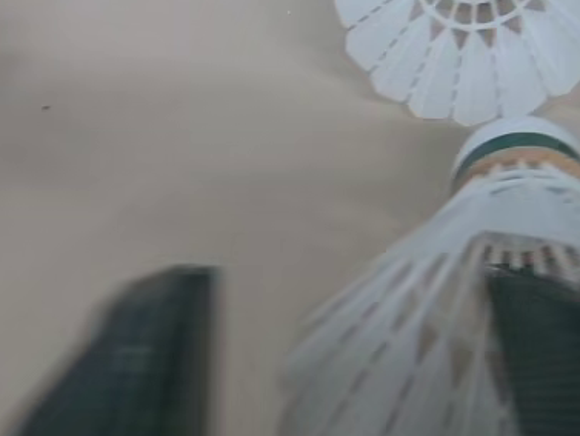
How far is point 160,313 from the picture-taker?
7.8cm

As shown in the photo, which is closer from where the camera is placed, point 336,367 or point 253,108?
point 336,367

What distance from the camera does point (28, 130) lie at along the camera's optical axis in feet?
0.576

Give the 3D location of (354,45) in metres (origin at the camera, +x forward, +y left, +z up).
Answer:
(0.159, -0.017, 0.045)

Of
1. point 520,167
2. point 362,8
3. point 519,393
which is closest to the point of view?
point 519,393

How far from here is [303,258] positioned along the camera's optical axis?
0.122 m

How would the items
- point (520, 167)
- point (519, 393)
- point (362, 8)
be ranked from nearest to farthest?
point (519, 393) → point (520, 167) → point (362, 8)

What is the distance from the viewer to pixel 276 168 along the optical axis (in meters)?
0.143

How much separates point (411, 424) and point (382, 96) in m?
0.088

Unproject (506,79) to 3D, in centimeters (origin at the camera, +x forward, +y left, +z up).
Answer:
(15.1, -5.5, 3.5)

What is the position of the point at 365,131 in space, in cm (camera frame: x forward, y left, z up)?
(14.7, -1.8, 2.1)

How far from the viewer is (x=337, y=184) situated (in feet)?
0.445

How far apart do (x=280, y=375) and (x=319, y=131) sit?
0.222 feet

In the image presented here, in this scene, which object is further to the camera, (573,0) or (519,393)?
(573,0)

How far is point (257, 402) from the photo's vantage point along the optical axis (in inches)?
3.89

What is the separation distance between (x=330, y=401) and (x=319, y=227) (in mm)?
41

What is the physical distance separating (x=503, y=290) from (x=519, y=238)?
0.043 feet

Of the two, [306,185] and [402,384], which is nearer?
[402,384]

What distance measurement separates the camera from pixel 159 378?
0.069 meters

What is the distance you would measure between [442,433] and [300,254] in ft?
0.145

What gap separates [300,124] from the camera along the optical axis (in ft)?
0.499

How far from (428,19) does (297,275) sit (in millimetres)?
82

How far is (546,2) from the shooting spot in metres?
0.153
